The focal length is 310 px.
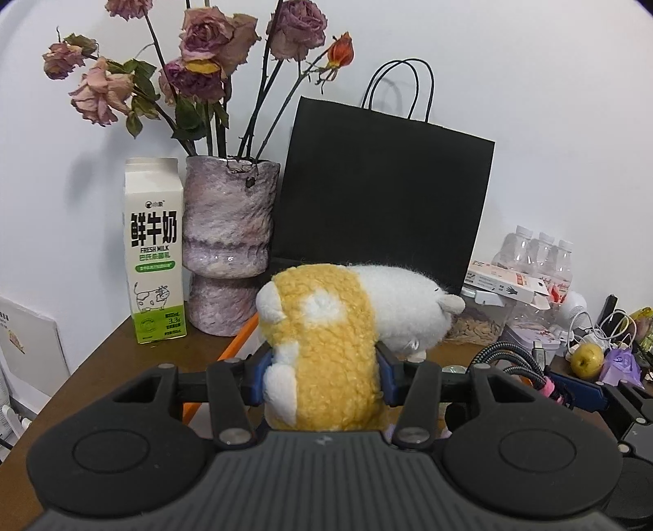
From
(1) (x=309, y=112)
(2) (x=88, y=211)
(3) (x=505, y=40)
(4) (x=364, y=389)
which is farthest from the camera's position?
(2) (x=88, y=211)

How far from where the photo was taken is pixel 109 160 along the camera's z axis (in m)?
0.43

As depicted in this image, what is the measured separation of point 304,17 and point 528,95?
0.44 m

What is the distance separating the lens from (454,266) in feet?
1.22

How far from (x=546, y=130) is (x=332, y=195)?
449 millimetres

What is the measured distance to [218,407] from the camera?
7.1cm

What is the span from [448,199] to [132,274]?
39.4cm

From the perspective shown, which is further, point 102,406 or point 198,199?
point 198,199

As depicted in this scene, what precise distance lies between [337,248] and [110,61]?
0.34 m

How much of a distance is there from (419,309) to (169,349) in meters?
0.33

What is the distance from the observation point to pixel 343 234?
36.8 centimetres

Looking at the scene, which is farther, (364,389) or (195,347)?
(195,347)

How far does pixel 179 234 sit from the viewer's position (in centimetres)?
33.9

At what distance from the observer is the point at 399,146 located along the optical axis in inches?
13.15

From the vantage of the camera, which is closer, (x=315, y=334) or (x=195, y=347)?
(x=315, y=334)

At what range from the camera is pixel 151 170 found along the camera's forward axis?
31.1 centimetres

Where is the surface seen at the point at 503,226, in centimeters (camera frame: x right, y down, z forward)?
(32.3, -8.2, 47.8)

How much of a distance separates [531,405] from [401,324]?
3.66 inches

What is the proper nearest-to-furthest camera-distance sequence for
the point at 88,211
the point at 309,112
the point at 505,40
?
1. the point at 309,112
2. the point at 505,40
3. the point at 88,211

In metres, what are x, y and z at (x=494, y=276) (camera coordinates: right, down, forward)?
(0.244, 0.007, 0.391)

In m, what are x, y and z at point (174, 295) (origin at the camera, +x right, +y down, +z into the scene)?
(-0.194, 0.029, 0.358)

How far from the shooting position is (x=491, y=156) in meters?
0.32

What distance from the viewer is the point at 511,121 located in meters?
0.41
